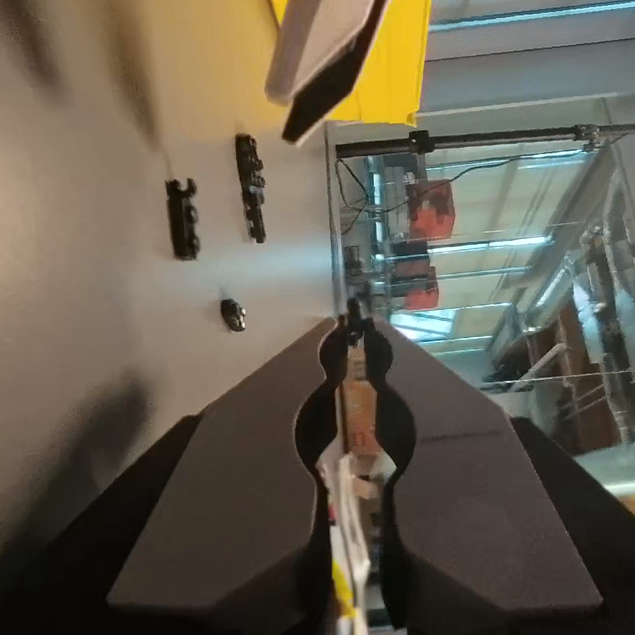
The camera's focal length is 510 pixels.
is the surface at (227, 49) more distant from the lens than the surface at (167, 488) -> Yes.
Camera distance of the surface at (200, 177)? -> 18 cm.
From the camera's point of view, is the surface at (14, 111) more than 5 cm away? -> Yes.
